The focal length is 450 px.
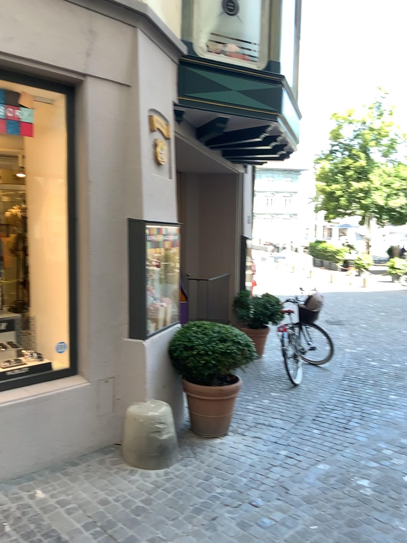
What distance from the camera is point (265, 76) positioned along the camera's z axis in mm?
4820

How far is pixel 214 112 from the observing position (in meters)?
4.55

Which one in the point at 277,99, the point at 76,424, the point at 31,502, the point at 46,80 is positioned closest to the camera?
the point at 31,502

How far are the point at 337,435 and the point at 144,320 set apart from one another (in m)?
2.05

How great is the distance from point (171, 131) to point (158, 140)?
0.32 m

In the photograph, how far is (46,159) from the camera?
366cm

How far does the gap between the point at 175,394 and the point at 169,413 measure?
0.54 meters

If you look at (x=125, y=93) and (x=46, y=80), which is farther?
(x=125, y=93)

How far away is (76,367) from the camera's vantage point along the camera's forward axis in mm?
3568

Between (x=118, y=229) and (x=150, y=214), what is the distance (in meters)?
0.33

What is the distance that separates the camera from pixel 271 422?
4.36 m

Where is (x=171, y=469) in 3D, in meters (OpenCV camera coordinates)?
(-0.25, 1.50, 3.42)

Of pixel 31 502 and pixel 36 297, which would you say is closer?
pixel 31 502

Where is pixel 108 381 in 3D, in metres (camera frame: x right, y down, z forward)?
(-0.78, 0.90, 3.65)

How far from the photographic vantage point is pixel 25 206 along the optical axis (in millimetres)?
3918

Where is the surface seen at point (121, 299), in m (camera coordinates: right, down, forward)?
(-0.68, 0.24, 3.66)

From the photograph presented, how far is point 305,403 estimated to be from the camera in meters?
4.86

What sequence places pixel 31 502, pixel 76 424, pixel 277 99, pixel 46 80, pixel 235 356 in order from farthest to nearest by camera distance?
1. pixel 277 99
2. pixel 235 356
3. pixel 76 424
4. pixel 46 80
5. pixel 31 502

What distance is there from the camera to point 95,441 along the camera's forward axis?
3.60m

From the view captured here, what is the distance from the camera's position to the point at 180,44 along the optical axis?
4.30 m

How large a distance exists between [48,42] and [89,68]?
1.05ft

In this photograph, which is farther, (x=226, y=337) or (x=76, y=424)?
(x=226, y=337)

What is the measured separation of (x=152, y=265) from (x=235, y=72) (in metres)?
2.21
